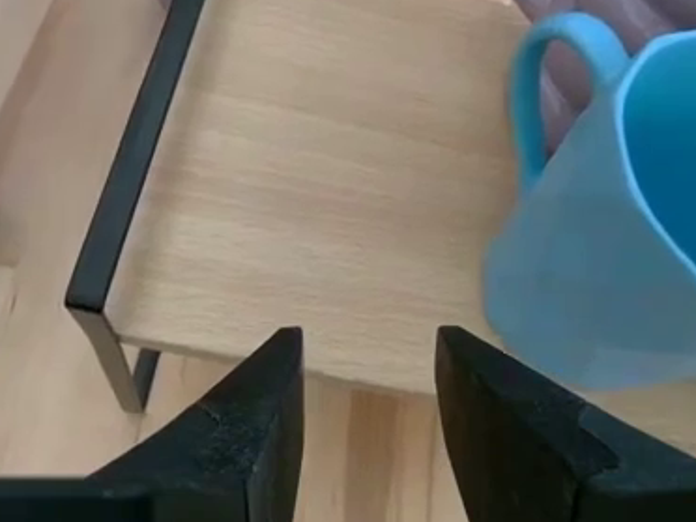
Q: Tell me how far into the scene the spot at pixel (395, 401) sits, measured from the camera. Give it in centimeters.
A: Approx. 35.9 cm.
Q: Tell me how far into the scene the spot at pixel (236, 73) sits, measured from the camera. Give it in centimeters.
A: Approx. 24.7 cm.
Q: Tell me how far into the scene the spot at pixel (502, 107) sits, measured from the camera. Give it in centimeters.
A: Approx. 27.3 cm.
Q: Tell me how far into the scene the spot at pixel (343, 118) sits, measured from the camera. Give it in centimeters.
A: Approx. 25.0 cm.
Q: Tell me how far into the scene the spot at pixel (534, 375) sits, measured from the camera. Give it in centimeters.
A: Approx. 8.6 cm.
